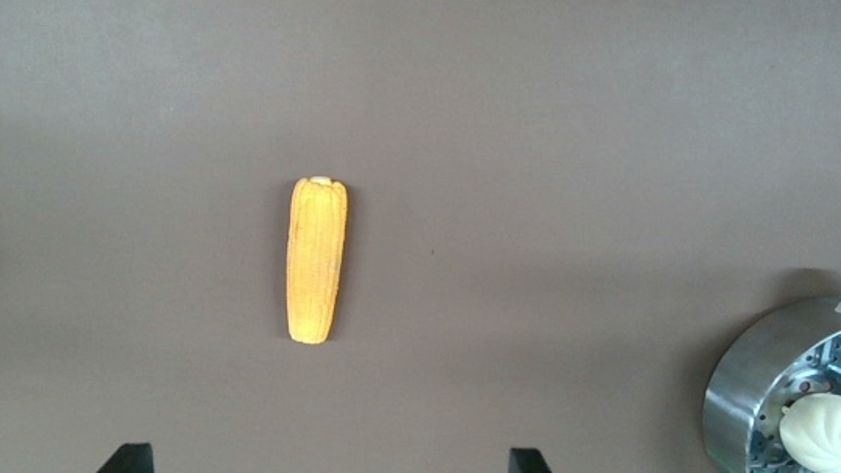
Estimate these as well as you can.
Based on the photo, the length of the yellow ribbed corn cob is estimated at 155 mm.
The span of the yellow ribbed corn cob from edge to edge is 48 mm.
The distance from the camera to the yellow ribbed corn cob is 532 mm.
